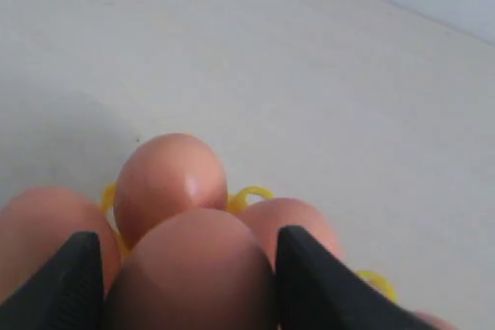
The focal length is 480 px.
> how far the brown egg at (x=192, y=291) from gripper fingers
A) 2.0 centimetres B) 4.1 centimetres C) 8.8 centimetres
A) 2.0 centimetres
